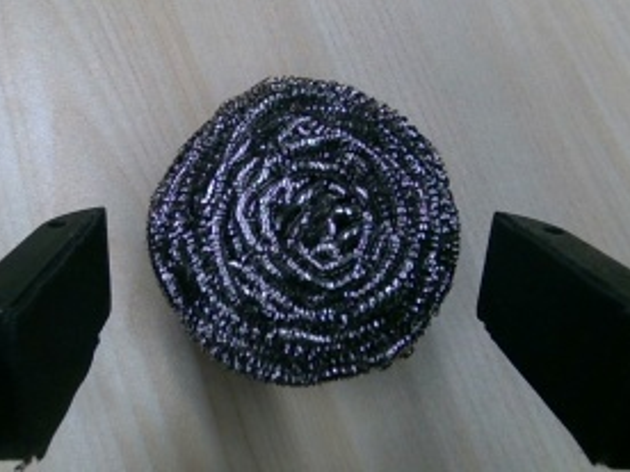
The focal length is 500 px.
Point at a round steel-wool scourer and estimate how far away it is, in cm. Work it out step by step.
Location: (304, 215)
Opposite edges: (176, 157), (434, 312)
Size in pixels = sqrt((434 - 176)^2 + (312 - 157)^2) = 301 px
Actual size: about 5.7 cm
Distance = focal length * actual size / size in pixels = 500 * 5.7 / 301 = 9.5 cm
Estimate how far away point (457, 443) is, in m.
0.121
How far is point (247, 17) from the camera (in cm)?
13.1
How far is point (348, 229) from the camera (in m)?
0.089
